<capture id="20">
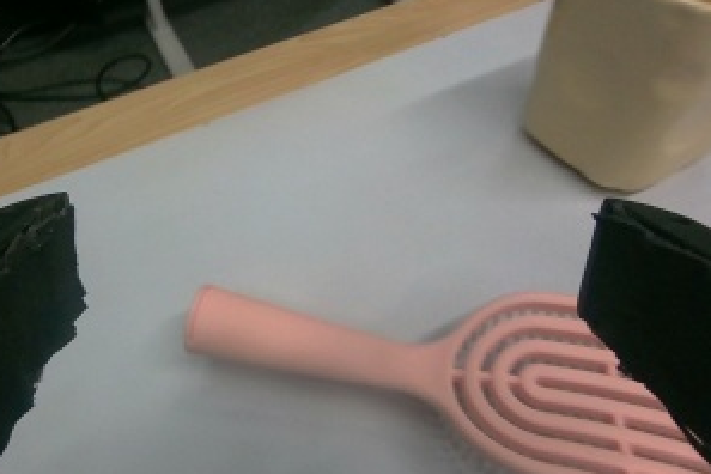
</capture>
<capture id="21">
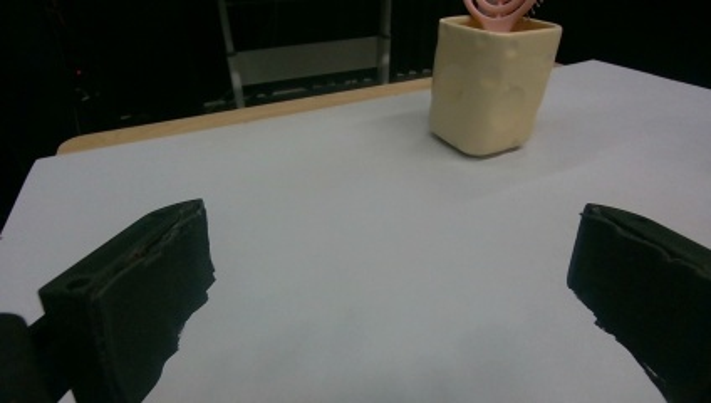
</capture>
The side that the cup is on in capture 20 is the right.
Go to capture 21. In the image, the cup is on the right.
